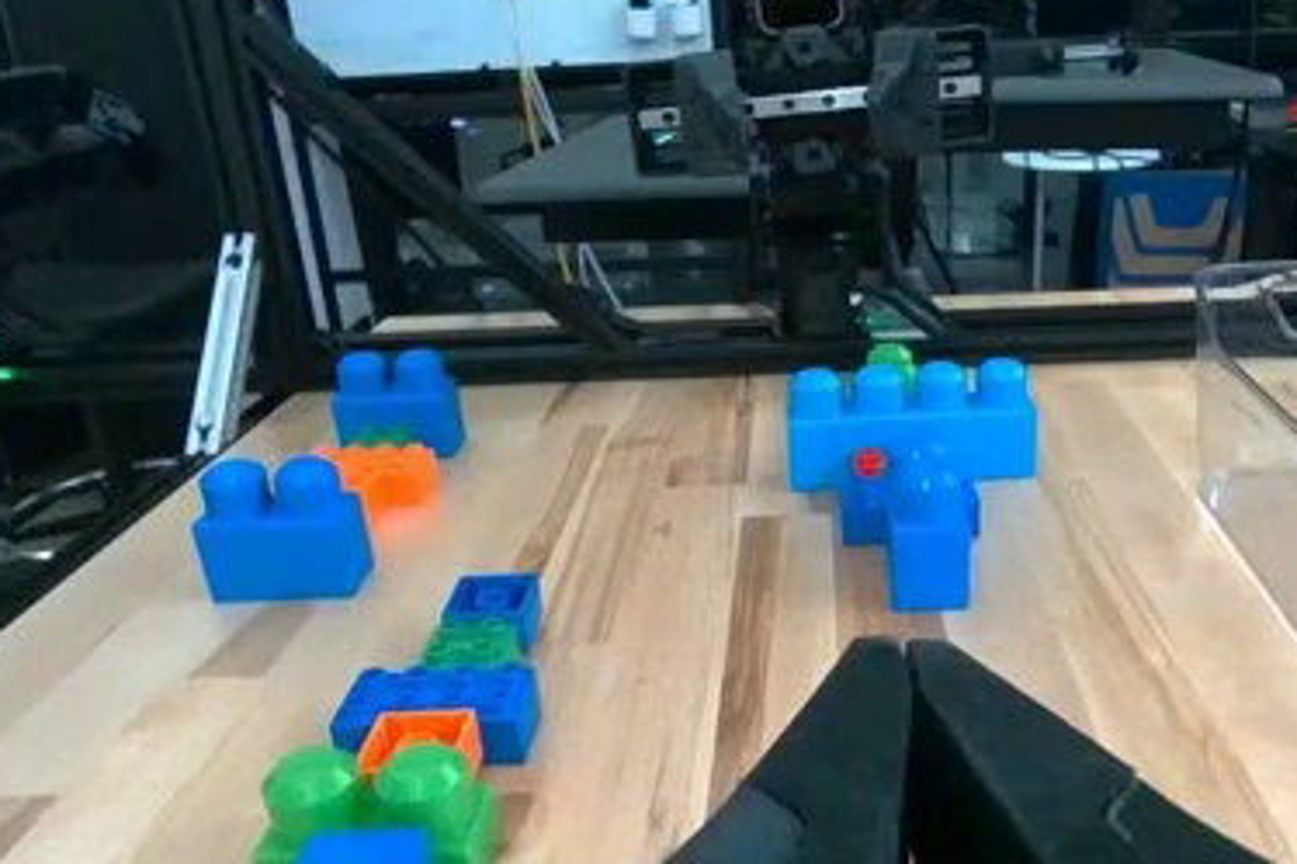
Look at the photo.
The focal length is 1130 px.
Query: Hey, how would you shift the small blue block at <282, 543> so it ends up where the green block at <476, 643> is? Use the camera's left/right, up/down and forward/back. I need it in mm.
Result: Right 102mm, down 34mm, back 63mm
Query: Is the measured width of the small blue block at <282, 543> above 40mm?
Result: Yes
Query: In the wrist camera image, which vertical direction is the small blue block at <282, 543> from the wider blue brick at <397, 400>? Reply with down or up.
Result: Down
